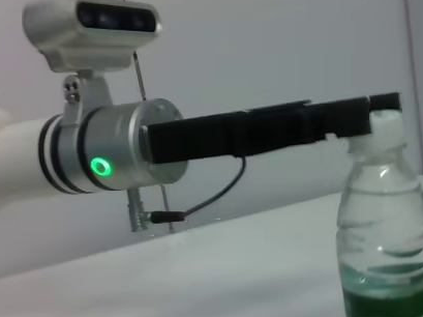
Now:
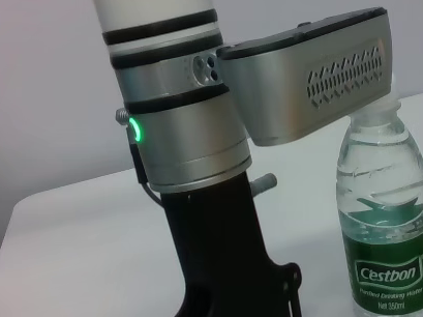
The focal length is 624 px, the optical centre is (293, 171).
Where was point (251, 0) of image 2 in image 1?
[222, 84]
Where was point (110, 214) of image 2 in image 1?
[65, 302]
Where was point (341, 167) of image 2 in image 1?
[342, 215]
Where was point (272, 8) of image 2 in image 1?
[242, 93]
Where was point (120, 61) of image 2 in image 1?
moved
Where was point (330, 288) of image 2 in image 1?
out of view
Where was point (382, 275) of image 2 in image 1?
out of view
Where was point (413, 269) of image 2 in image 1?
out of view
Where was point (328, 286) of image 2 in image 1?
out of view
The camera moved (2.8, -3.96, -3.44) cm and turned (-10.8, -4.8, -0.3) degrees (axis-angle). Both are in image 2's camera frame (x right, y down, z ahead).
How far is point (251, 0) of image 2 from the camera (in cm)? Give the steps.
In image 1: (222, 84)
Lens distortion: small
Corrected for the turn = (222, 84) rotated by (10.8, 4.8, 0.3) degrees = (273, -40)
Parallax in y = -40 - 0 = -40 px
Pixels from centre = -40 - 171 = -211 px
Depth = (focal length · move down - pixels from centre · move ahead) / parallax = (624 · (-3.96) - (-211) · (-3.44)) / (-40) = (-2471.04 - 725.84) / (-40) = -3196.88 / (-40) = 79.9 cm
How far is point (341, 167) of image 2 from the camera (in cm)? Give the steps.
In image 1: (342, 215)
Lens distortion: small
Corrected for the turn = (342, 215) rotated by (10.8, 4.8, 0.3) degrees = (396, 97)
Parallax in y = 97 - 167 = -70 px
Pixels from centre = 97 - 171 = -74 px
Depth = (focal length · move down - pixels from centre · move ahead) / parallax = (624 · (-3.96) - (-74) · (-3.44)) / (-70) = (-2471.04 - 254.56) / (-70) = -2725.6 / (-70) = 38.9 cm
